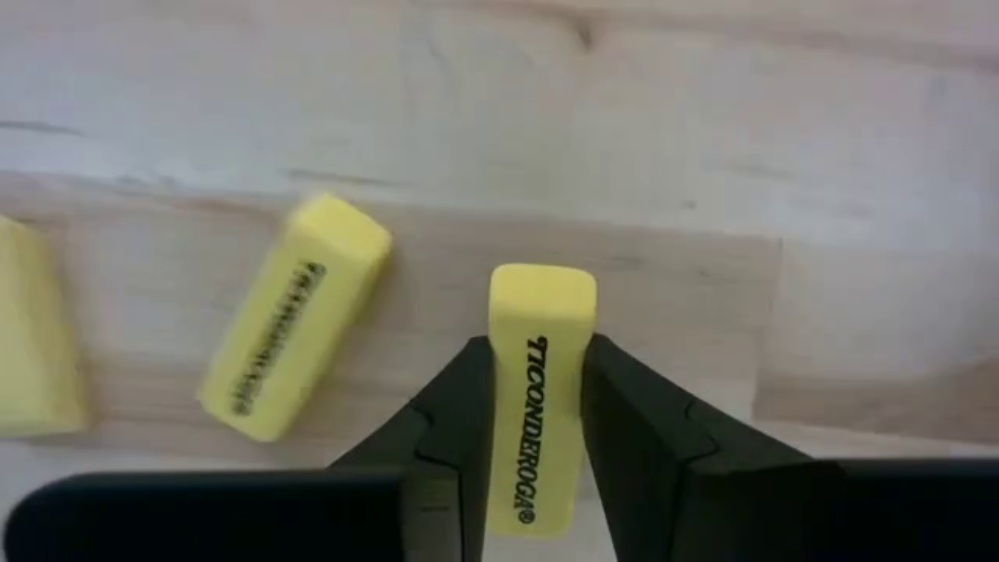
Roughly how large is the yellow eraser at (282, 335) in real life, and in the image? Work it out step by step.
Actual span ≈ 5.9 cm
Edges: (232, 425), (355, 209)
Span in pixels = √((355 − 232)² + (425 − 209)²) = 249 px
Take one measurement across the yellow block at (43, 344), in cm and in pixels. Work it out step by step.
Actual span ≈ 4.8 cm
Edges: (43, 241), (43, 433)
Span in pixels = 433 − 241 = 192 px
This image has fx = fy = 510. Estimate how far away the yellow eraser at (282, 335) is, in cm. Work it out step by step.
Depth = focal length × actual span / span in pixels = 510 × 5.9 / 249 = 12.1 cm
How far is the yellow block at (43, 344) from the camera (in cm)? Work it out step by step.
Depth = focal length × actual span / span in pixels = 510 × 4.8 / 192 = 12.8 cm
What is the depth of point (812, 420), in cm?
12.2
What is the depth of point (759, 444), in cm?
6.4
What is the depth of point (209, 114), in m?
0.12
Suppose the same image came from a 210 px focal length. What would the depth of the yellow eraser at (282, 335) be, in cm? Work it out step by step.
Depth = focal length × actual span / span in pixels = 210 × 5.9 / 249 = 5.0 cm
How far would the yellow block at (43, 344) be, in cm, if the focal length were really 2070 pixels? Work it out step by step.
Depth = focal length × actual span / span in pixels = 2070 × 4.8 / 192 = 51.8 cm
